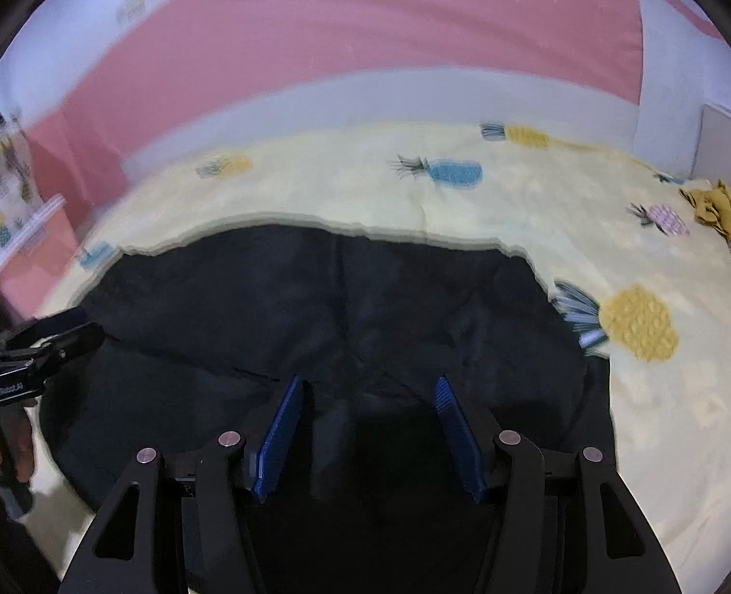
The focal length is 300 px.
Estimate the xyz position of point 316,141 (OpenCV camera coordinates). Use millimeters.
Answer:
(-118, -378, 657)

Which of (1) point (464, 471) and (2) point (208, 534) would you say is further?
(1) point (464, 471)

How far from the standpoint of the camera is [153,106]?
24.09 inches

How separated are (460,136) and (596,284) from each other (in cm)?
45.3

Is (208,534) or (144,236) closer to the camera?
(208,534)

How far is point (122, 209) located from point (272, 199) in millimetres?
582

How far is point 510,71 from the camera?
471mm

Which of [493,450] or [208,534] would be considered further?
[493,450]

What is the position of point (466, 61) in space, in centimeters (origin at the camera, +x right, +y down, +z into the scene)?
(21.6, -52.1, 48.1)

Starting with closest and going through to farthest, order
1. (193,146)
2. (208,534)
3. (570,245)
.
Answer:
1. (208,534)
2. (570,245)
3. (193,146)

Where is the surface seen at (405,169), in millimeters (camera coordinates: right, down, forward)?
(72, -232, 509)

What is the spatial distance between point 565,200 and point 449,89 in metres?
0.365

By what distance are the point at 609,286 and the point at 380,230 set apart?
0.306 metres

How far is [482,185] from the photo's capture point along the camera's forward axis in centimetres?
44.7

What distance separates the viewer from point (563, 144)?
54.3 cm

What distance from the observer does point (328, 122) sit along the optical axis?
65.0cm

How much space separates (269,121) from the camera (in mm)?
660

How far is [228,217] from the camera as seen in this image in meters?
0.483

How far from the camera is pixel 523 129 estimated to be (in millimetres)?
564

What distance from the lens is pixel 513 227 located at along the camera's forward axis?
366mm

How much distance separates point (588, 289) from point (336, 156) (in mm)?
528

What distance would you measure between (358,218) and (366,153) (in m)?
0.242

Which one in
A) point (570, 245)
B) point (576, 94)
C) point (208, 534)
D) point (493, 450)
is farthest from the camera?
point (576, 94)
